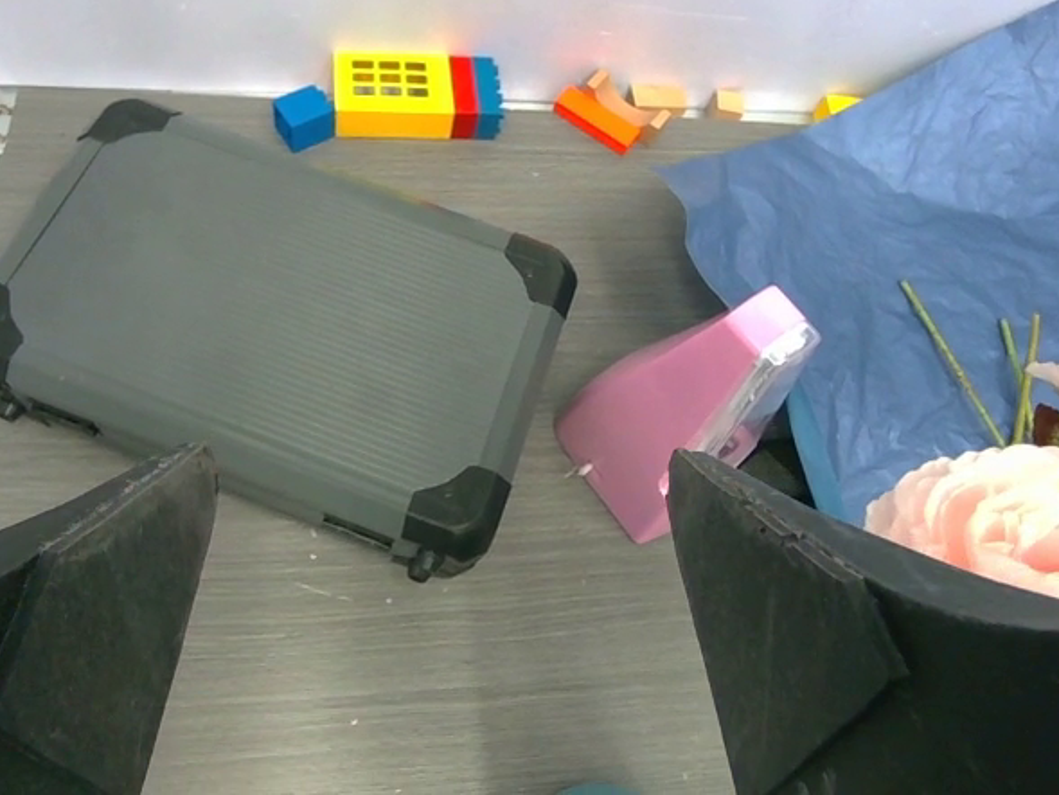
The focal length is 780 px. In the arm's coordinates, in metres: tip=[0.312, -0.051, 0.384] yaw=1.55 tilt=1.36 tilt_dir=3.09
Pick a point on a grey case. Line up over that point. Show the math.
Grey case: at (232, 301)
Going straight down, the gripper lands at: (371, 679)
Gap right in the picture ≈ -0.094 m
Gap up in the picture ≈ 0.197 m
Picture right, in the arm's axes = (cos(yaw), sin(yaw)) = (cos(1.55), sin(1.55)) = (0.021, 1.000)
Picture up, in the arm's axes = (-sin(yaw), cos(yaw)) = (-1.000, 0.021)
Move = gap right · picture right + gap up · picture up = -0.094 · (0.021, 1.000) + 0.197 · (-1.000, 0.021) = (-0.199, -0.090) m
Target = tip + move = (0.312, -0.051) + (-0.199, -0.090) = (0.113, -0.141) m
Distance to move = √((-0.199)² + (-0.090)²) = 0.218 m
Lined up already (within 0.02 m)? 0.218 ≥ 0.02, so no
